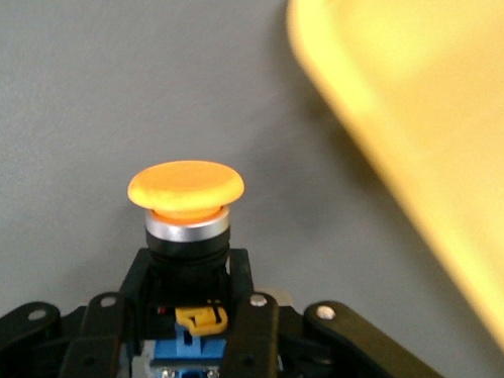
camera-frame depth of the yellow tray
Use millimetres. 205
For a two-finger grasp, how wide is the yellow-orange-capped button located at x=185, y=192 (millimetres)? 38
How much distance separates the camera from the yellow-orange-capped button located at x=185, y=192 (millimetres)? 125
